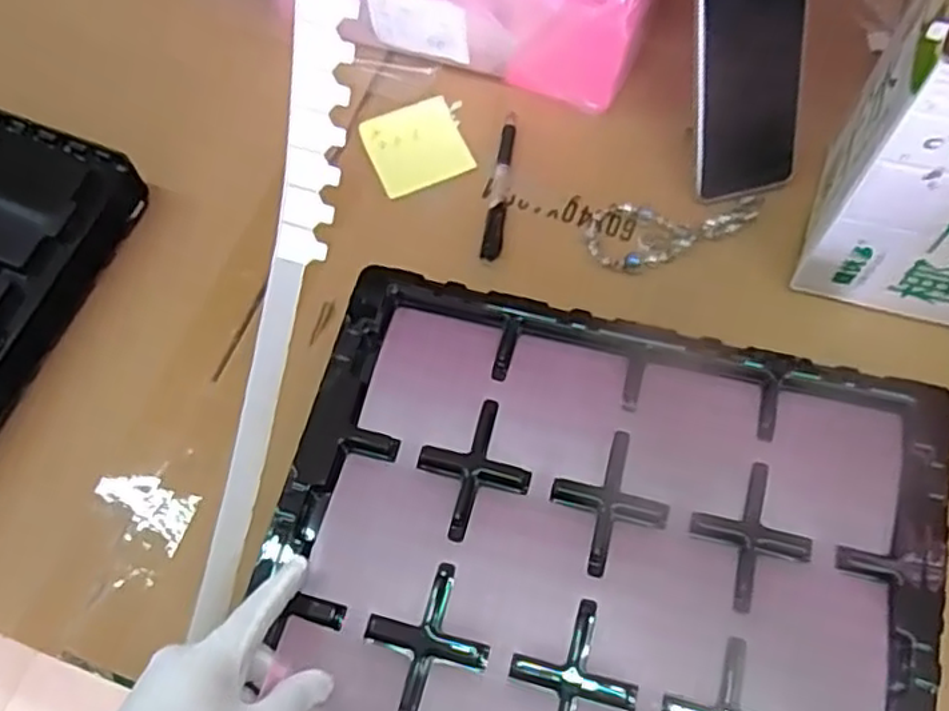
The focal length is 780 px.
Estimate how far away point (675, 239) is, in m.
0.585
